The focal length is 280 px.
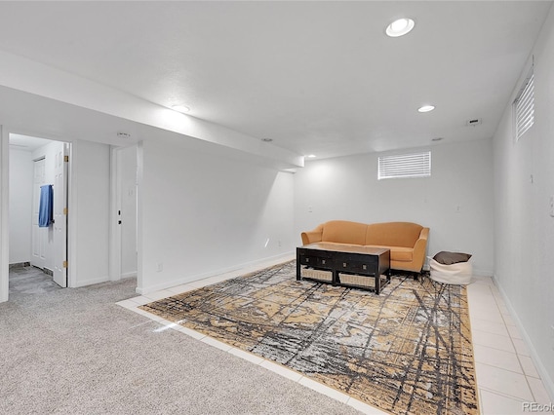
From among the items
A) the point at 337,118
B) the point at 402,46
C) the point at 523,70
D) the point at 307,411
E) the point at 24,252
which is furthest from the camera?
the point at 24,252

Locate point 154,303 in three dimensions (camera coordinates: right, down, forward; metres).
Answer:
(-1.48, 1.16, 3.34)

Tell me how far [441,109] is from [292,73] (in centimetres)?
204

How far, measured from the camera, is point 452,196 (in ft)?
16.7

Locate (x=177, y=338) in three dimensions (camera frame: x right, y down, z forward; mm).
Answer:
(-890, 1163, 2456)

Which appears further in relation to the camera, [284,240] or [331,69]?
[284,240]

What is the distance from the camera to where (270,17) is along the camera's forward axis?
5.64ft

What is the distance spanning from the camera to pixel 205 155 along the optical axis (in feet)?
15.2

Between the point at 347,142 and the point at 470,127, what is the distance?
1776 mm

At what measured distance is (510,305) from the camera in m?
3.05

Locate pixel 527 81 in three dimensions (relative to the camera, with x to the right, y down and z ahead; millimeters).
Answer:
(2131, -1078, 2408)

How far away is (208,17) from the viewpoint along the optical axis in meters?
1.72

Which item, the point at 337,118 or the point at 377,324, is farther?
the point at 337,118

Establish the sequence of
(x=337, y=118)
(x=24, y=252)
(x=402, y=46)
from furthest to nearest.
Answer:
(x=24, y=252)
(x=337, y=118)
(x=402, y=46)

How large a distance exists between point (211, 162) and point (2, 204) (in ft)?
8.90

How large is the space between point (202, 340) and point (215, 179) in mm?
2917

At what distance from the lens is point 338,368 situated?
2017 millimetres

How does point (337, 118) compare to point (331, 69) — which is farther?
point (337, 118)

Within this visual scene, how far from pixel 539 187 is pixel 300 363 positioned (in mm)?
2106

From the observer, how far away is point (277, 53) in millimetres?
2121

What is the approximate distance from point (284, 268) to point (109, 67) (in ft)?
13.4

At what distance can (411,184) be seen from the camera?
5463 mm

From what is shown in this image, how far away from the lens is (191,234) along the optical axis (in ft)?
14.4
